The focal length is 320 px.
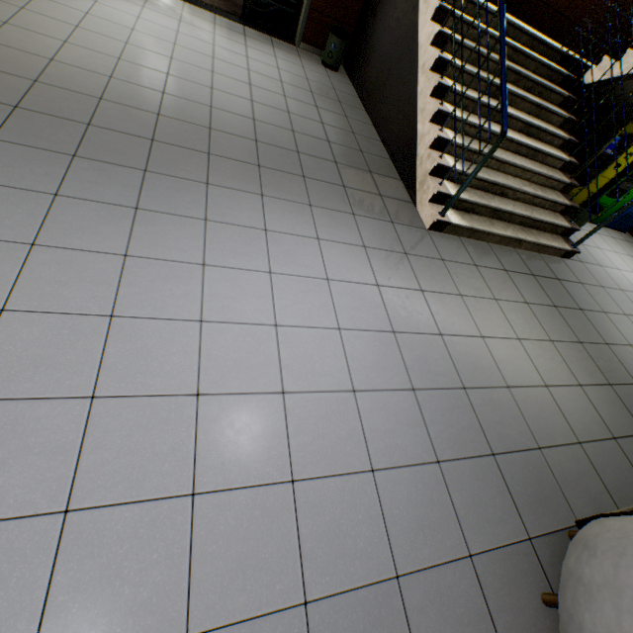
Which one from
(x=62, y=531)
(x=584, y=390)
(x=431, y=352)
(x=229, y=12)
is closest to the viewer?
(x=62, y=531)

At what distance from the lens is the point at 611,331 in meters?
3.95

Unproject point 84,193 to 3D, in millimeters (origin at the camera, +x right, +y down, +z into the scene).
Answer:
(-1709, -907, 2332)

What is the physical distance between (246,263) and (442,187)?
2.69 metres

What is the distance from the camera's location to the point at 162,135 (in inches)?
121

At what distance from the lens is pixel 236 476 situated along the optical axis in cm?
163

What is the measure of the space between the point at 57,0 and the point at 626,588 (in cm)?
731

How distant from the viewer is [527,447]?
241 centimetres

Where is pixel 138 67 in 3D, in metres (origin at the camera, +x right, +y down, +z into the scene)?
(-2.04, -2.86, 3.63)

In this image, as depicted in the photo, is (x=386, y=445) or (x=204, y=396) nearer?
(x=204, y=396)

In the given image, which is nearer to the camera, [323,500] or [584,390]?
[323,500]

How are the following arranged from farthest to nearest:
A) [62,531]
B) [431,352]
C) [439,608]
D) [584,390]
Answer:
[584,390] → [431,352] → [439,608] → [62,531]

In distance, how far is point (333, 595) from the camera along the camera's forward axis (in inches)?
58.6

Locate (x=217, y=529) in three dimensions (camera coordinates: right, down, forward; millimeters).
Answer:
(-464, 996, 1479)

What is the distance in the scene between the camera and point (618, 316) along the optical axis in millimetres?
4262

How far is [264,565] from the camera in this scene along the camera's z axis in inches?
57.6

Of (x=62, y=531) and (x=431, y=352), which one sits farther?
(x=431, y=352)

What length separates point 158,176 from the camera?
2.71 metres

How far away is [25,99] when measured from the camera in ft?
8.80

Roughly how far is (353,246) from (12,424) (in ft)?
8.80

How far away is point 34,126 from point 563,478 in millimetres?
4941

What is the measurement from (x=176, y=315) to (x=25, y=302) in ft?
2.54

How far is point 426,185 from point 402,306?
1.90 m
